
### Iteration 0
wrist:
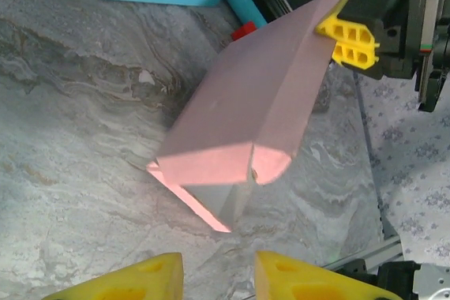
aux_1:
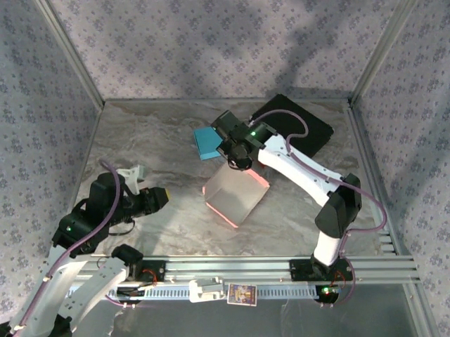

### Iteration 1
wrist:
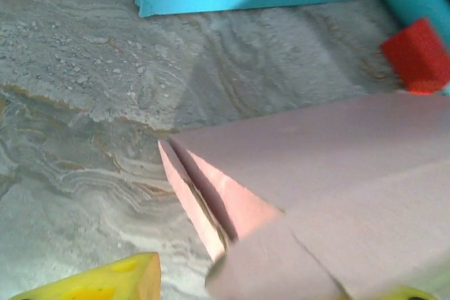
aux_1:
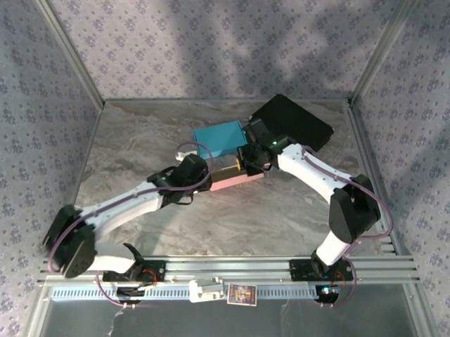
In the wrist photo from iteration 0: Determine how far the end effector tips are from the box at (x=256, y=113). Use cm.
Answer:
15.4
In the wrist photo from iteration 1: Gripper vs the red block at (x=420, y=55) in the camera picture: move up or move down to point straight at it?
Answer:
up
